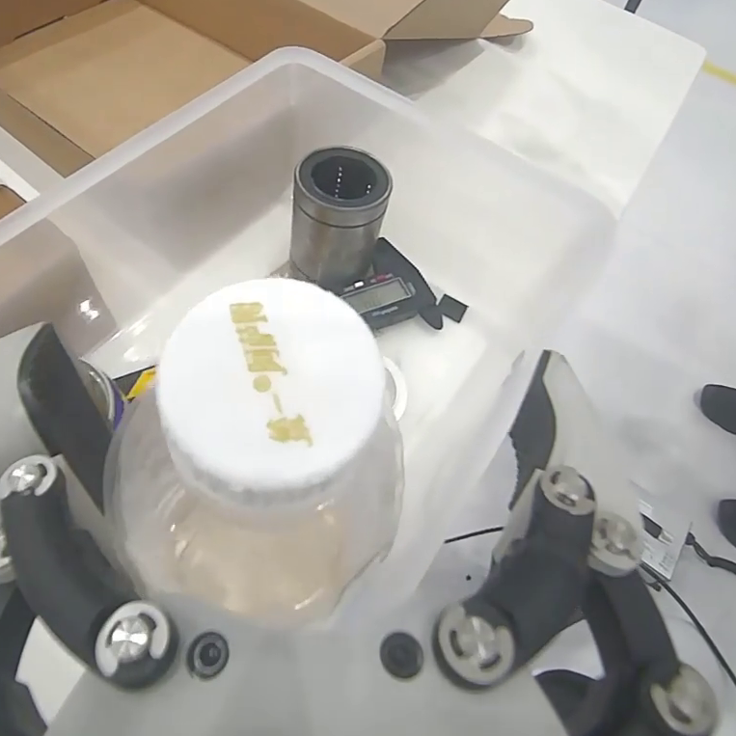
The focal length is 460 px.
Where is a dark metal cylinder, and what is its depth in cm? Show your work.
Location: (333, 243)
Edge pixels: (294, 207), (380, 230)
Size in pixels = √((380 - 294)² + (230 - 207)²) = 89 px
True size ≈ 4.6 cm
Distance from the camera = focal length × true size / size in pixels = 460 × 4.6 / 89 = 23.8 cm
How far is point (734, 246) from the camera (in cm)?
136.9
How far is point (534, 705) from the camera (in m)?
0.053
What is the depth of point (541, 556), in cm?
7.4
